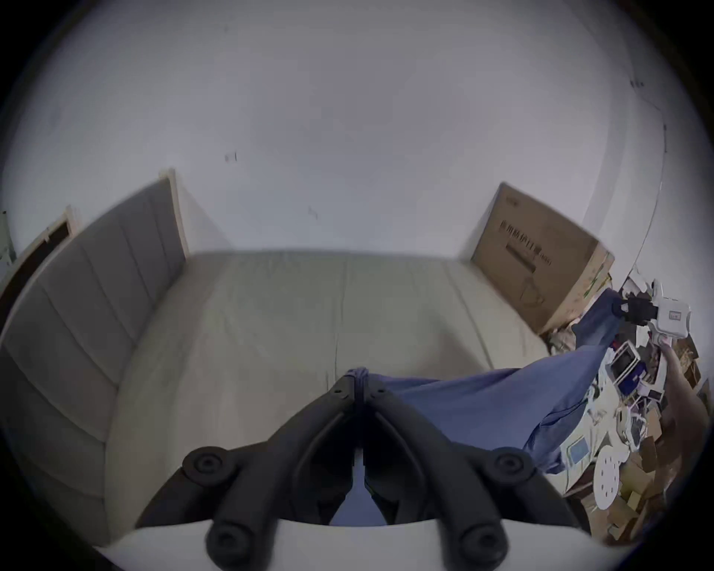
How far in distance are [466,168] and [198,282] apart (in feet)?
3.921

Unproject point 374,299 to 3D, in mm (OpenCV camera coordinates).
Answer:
(57, 45, 707)

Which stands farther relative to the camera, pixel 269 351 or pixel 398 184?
pixel 398 184

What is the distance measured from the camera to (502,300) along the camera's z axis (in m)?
0.856

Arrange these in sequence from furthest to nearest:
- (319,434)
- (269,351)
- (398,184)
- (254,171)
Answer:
1. (398,184)
2. (254,171)
3. (269,351)
4. (319,434)

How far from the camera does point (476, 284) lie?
3.013 feet

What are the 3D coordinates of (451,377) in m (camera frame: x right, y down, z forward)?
(0.254, 0.247, 0.500)

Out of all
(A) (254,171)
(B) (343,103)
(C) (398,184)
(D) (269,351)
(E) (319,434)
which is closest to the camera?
(E) (319,434)

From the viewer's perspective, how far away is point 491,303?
2.673ft

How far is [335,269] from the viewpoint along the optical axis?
808mm

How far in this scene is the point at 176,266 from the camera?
63.2cm

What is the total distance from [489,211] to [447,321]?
715mm

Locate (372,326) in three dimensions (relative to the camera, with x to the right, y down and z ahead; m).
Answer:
(0.044, 0.117, 0.611)

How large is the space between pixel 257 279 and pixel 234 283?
3.30 inches

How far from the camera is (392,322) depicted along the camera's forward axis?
25.03 inches

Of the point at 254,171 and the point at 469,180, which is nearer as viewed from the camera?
the point at 254,171

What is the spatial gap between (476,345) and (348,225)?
677 millimetres

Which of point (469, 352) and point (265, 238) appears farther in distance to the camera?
point (265, 238)

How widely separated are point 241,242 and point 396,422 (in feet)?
3.056

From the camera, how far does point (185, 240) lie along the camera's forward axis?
0.702 meters

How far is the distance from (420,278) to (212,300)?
786 millimetres

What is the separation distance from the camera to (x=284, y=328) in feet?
1.796

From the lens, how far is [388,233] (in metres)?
0.930
